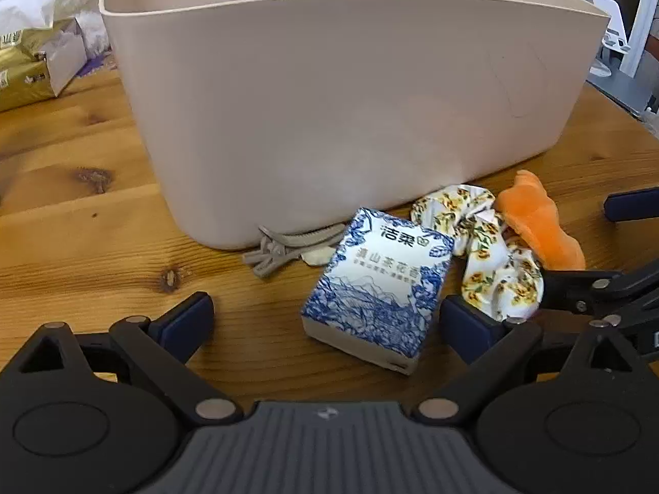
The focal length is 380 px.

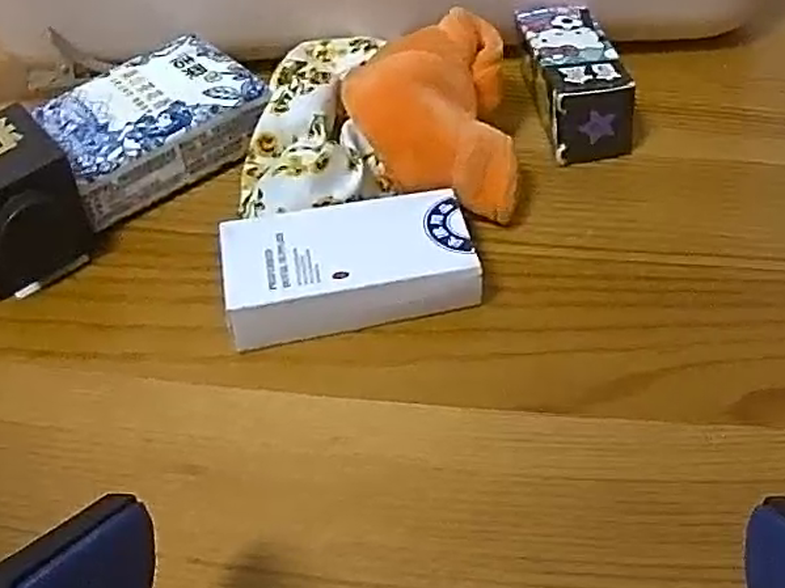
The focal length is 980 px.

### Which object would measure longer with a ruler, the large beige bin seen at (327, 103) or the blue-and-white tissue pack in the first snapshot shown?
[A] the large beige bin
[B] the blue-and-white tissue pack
[A]

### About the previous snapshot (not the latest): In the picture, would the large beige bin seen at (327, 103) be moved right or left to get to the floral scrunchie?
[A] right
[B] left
[A]

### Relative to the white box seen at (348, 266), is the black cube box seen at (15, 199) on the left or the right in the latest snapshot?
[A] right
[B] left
[B]

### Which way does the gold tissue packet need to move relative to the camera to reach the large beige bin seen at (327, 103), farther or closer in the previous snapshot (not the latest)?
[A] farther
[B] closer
[B]

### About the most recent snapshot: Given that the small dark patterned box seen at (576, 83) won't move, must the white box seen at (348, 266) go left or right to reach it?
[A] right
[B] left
[A]

